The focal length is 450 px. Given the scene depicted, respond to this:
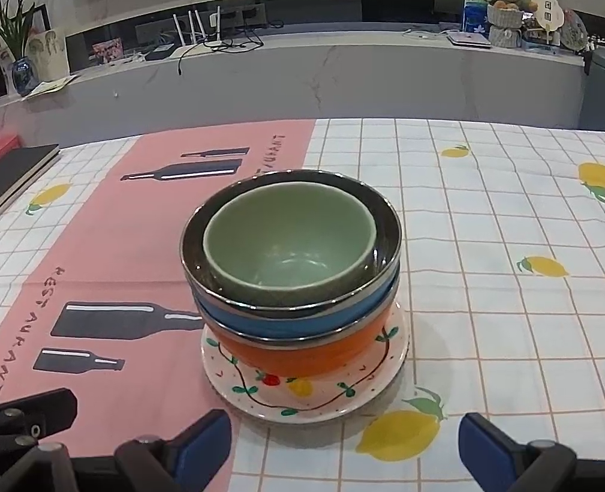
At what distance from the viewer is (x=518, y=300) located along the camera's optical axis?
0.352 meters

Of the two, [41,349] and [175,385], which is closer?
[175,385]

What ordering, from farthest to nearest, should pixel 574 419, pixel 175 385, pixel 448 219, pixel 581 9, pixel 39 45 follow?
pixel 39 45 → pixel 581 9 → pixel 448 219 → pixel 175 385 → pixel 574 419

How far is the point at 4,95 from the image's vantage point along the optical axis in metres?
1.943

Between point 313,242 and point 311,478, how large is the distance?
0.149m

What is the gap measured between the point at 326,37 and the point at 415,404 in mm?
1617

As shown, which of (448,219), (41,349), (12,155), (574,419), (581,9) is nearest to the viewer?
(574,419)

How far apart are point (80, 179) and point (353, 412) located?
1.856 ft

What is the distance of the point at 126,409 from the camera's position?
306mm

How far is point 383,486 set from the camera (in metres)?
0.243

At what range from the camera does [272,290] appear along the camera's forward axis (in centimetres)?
22.0

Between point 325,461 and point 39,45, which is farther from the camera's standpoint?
point 39,45

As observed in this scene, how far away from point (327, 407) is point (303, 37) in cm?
165.0

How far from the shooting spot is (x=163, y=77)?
1.641 metres

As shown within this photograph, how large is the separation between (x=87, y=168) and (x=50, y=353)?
1.260 ft

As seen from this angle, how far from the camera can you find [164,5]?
1.687 m

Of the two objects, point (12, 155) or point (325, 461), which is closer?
point (325, 461)

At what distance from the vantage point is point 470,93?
1528 mm

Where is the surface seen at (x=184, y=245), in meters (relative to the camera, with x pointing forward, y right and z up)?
(0.254, -0.068, 0.002)

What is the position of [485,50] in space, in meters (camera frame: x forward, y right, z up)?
(1.422, 0.631, 0.731)

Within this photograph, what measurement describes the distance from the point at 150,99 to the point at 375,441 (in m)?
1.744

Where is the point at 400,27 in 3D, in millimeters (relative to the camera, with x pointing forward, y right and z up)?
(1691, 379, 925)

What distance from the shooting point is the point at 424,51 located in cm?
147.0
